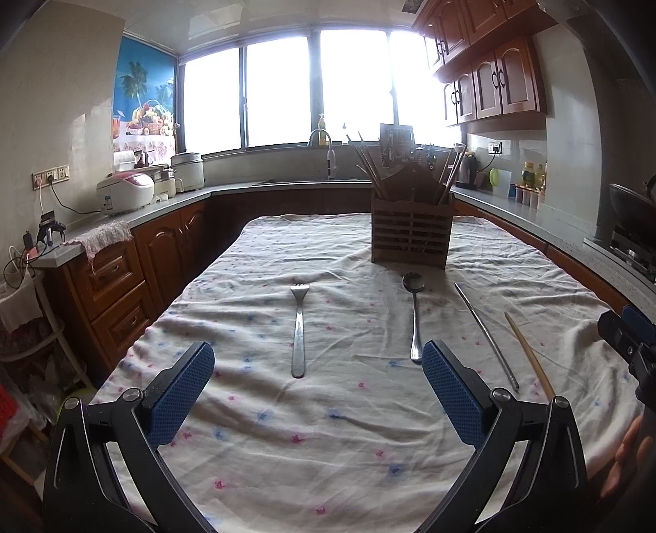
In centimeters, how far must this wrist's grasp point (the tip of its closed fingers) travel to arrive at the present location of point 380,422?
10.7

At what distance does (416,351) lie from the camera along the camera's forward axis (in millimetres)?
243

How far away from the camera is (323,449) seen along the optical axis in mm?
150

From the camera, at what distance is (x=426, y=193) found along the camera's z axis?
0.43 metres

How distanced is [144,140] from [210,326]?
2.09m

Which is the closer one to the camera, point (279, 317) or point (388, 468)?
point (388, 468)

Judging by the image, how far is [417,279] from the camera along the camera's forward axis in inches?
14.42

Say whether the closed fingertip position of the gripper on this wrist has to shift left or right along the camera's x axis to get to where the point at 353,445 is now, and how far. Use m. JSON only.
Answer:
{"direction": "right", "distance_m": 0.028}

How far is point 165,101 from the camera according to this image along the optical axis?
1.66m

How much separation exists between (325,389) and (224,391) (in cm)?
9.1

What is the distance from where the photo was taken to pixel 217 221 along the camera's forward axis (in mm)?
1549

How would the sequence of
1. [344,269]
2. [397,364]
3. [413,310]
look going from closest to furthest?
[397,364]
[413,310]
[344,269]

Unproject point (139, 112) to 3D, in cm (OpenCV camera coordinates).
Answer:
(-141.2, -126.0, 136.4)

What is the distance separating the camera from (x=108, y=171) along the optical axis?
1.10m

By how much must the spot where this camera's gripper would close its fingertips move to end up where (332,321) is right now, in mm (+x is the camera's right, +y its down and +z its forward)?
(20, 28, 170)

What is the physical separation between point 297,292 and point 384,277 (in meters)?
0.15

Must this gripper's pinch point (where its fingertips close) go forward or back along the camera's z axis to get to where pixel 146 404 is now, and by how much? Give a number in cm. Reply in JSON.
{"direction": "back", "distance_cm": 7.2}

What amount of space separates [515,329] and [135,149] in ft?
7.49

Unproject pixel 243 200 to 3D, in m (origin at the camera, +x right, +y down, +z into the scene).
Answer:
(-0.445, -0.422, 1.479)

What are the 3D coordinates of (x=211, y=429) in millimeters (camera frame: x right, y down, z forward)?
(-84, 130, 162)

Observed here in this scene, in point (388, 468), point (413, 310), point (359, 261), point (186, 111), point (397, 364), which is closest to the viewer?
point (388, 468)

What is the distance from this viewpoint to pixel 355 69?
5.529ft

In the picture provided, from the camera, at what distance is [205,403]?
0.18 m

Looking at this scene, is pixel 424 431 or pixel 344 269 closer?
pixel 424 431

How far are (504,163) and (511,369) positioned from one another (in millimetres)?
1777

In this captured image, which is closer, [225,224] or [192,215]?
[192,215]

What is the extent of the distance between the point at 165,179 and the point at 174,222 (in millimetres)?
465
